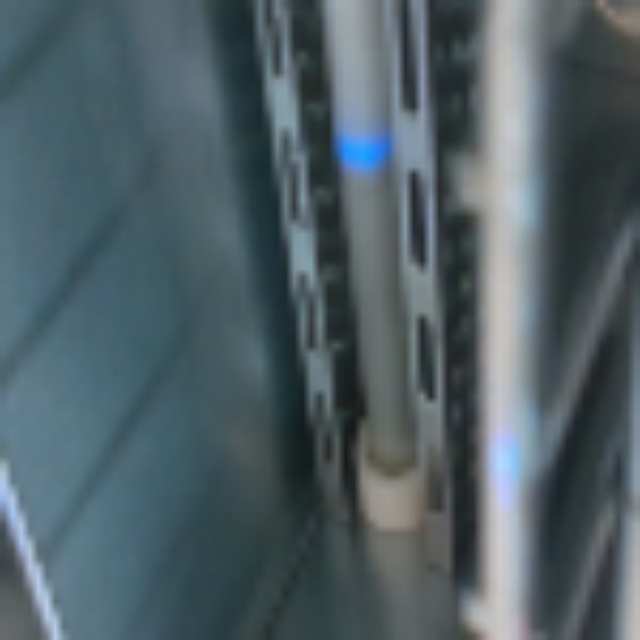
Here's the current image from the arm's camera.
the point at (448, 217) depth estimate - 19 cm
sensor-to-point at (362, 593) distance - 21 cm
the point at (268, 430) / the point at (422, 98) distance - 6 cm
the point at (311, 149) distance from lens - 19 cm
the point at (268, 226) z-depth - 20 cm
